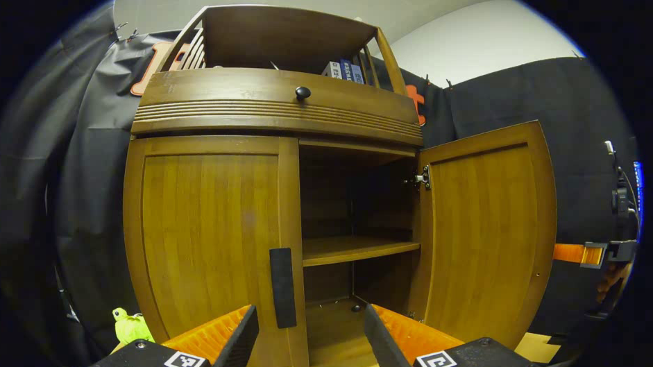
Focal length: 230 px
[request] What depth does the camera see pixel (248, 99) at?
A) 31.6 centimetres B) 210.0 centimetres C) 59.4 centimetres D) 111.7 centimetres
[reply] A) 31.6 centimetres
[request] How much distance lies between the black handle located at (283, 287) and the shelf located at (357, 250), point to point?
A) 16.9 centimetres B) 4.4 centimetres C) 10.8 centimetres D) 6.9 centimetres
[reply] A) 16.9 centimetres
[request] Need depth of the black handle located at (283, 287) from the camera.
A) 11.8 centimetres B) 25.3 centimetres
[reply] B) 25.3 centimetres
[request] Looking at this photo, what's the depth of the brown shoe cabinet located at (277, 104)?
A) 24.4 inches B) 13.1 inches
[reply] B) 13.1 inches
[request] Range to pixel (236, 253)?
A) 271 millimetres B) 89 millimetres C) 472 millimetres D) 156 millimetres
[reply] A) 271 millimetres
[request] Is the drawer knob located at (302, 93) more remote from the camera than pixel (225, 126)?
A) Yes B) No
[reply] A) Yes
